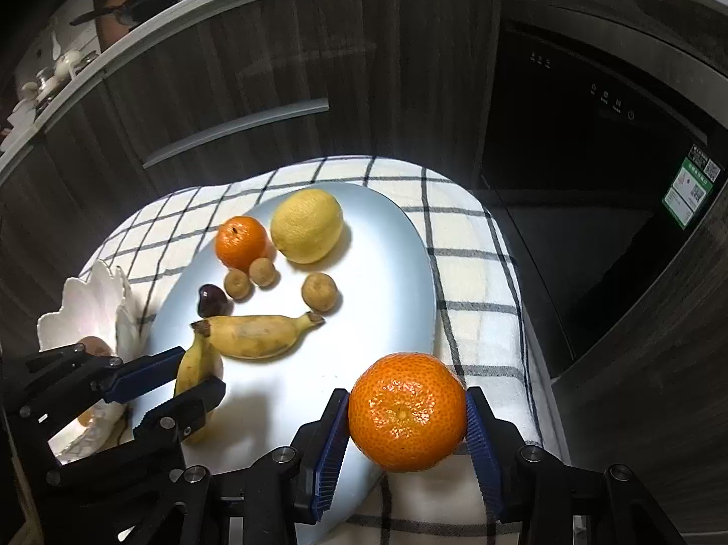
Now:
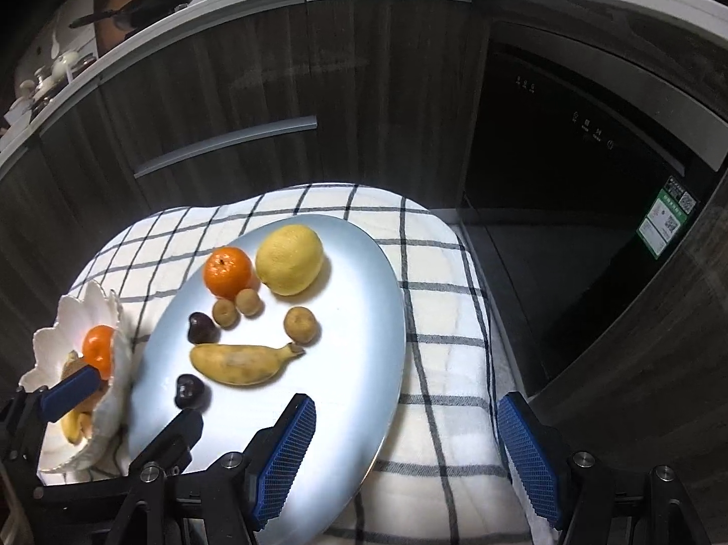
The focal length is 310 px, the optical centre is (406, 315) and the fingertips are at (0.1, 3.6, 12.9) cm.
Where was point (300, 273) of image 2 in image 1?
[319, 238]
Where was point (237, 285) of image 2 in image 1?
[250, 254]
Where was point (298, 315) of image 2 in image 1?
[317, 281]
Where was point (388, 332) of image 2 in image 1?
[415, 297]
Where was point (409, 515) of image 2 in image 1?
[440, 499]
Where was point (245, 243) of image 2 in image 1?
[259, 212]
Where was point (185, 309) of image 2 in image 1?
[195, 282]
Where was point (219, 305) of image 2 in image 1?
[232, 276]
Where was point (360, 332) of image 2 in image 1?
[385, 299]
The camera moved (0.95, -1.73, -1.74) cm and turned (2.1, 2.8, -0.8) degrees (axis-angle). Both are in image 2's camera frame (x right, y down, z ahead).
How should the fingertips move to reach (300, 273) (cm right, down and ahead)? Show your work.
Match in image 1: (319, 238)
Lens distortion: too large to triangulate
Estimated depth: about 23.4 cm
Right of the camera: about -8.4 cm
Down from the camera: about -3.3 cm
From the fingertips = (right, down, depth) - fingertips = (-8.4, -3.3, 23.4) - (0.1, 3.6, 12.9) = (-8.5, -6.9, 10.5) cm
Between the fingers? no
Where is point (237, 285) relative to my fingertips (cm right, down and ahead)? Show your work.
Match in image 1: (250, 254)
Lens distortion: too large to triangulate
Estimated depth: about 23.8 cm
Right of the camera: about -14.6 cm
Down from the camera: about -2.6 cm
From the fingertips = (right, down, depth) - fingertips = (-14.6, -2.6, 23.8) - (0.1, 3.6, 12.9) = (-14.7, -6.2, 10.9) cm
Between the fingers? no
